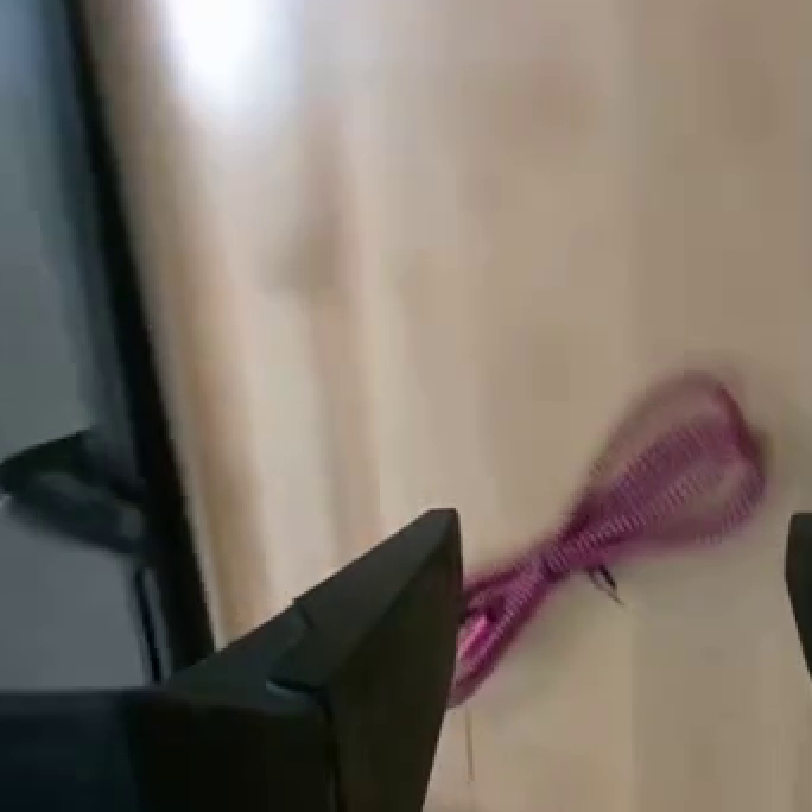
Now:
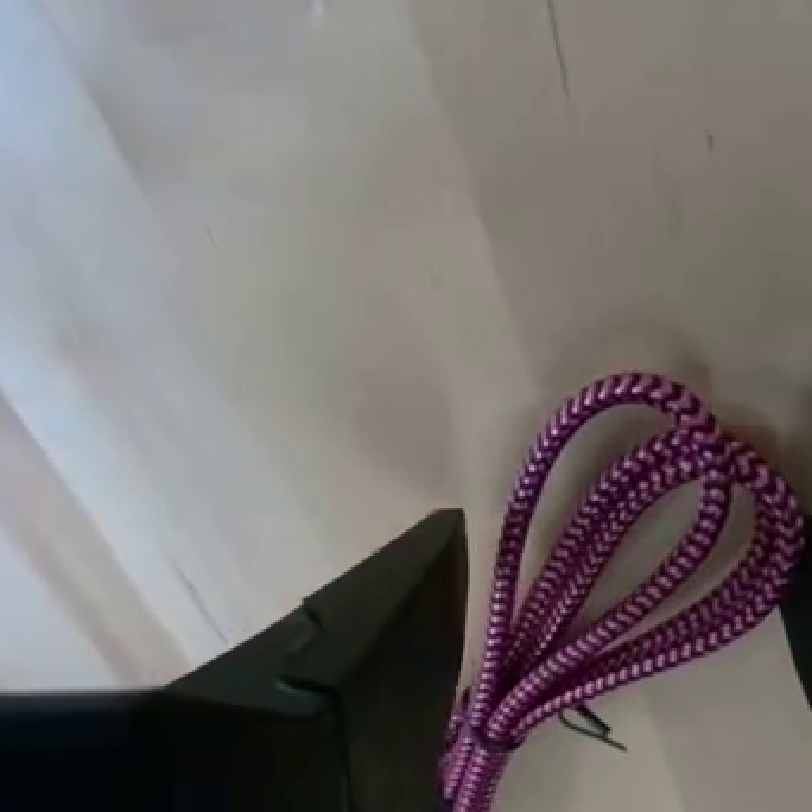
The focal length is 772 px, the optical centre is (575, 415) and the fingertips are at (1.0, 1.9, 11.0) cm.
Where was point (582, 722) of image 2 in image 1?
[602, 580]
